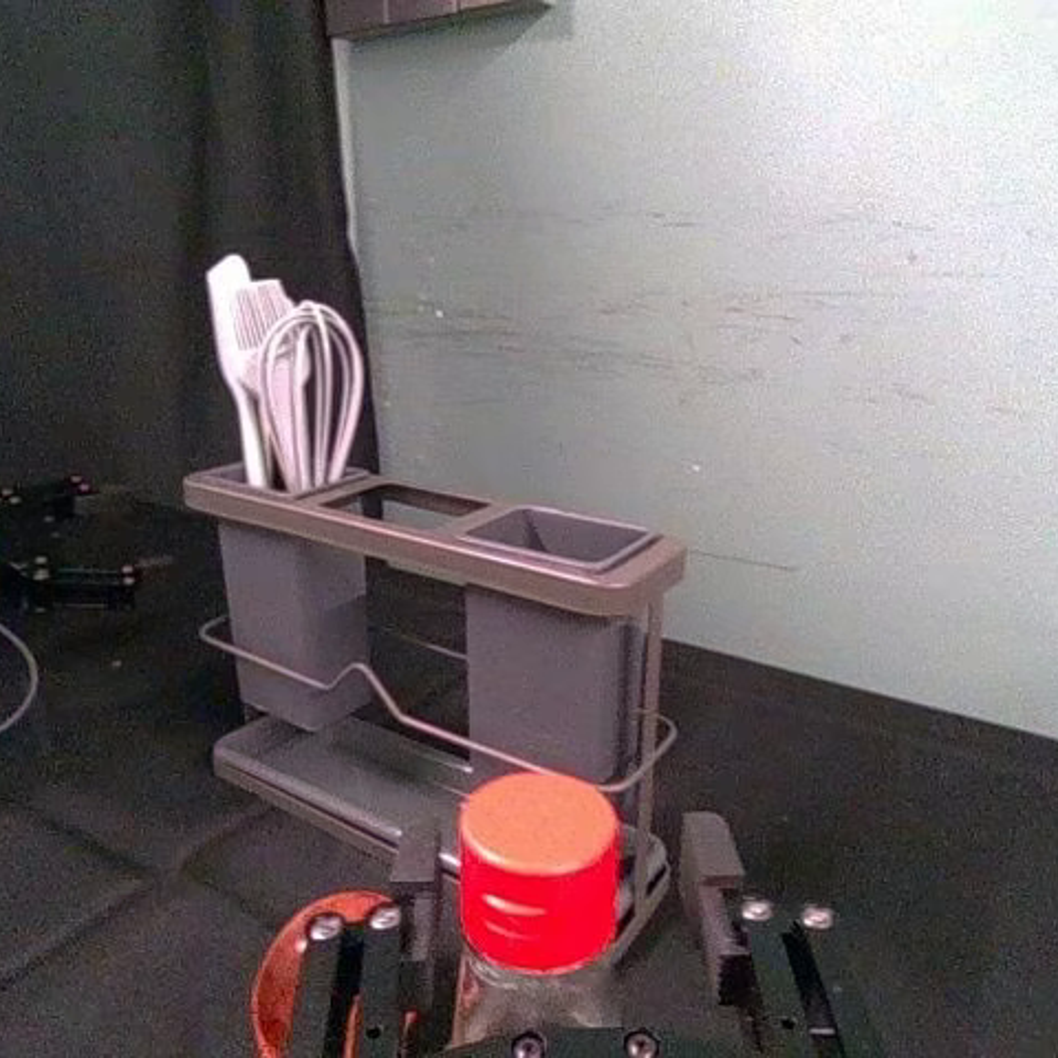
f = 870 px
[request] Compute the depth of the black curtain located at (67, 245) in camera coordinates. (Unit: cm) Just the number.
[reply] 84.9
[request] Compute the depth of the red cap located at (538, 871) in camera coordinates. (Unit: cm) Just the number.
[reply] 14.5
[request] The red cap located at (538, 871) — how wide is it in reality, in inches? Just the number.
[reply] 1.2
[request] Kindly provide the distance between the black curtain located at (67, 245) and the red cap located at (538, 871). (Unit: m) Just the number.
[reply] 0.894
